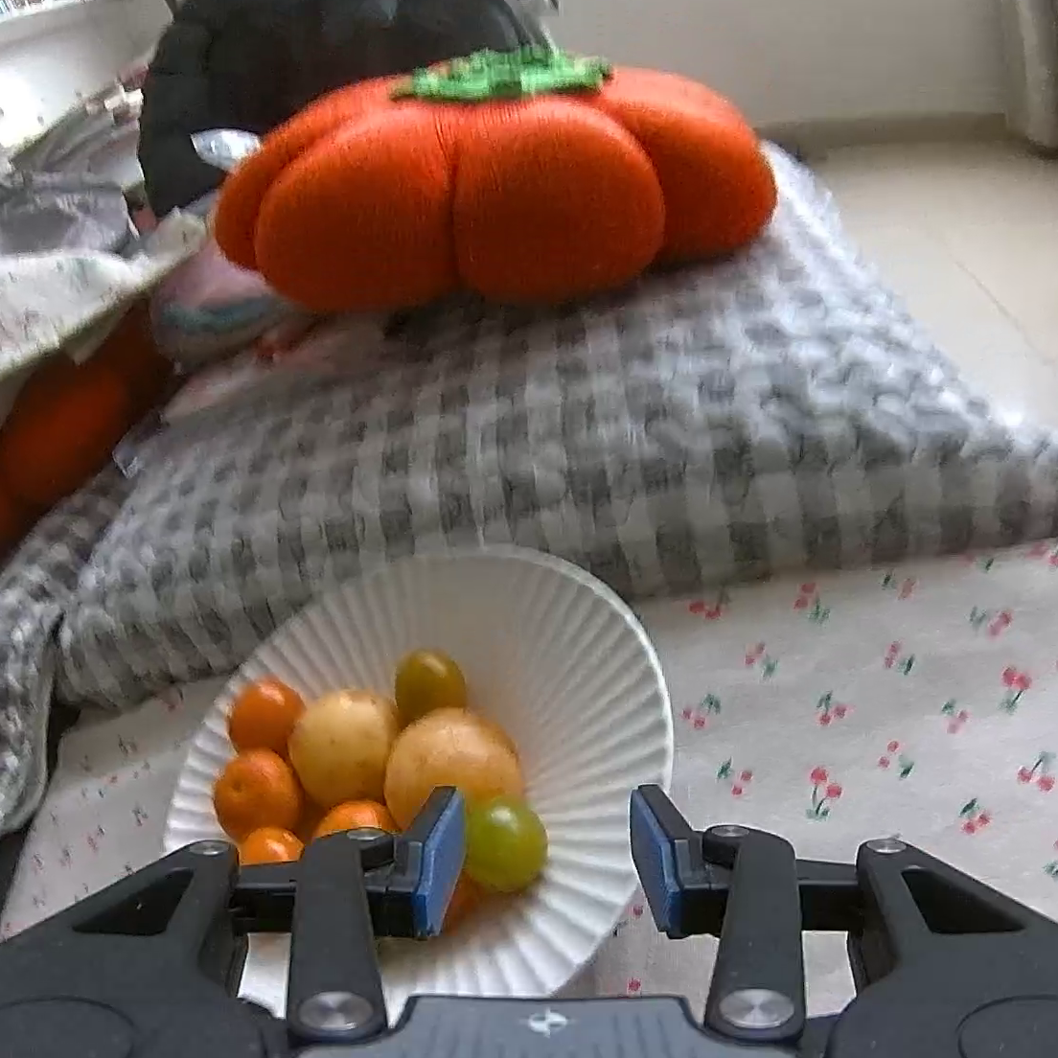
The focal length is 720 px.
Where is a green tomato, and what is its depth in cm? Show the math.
Location: (504, 835)
Edges: (504, 892), (507, 797)
Size in pixels = √((507 − 504)² + (892 − 797)²) = 95 px
Actual size ≈ 3.0 cm
Distance = focal length × actual size ÷ size in pixels = 720 × 3.0 ÷ 95 = 22.7 cm
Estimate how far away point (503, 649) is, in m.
0.28
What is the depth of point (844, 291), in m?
0.32
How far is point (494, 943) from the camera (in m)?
0.21
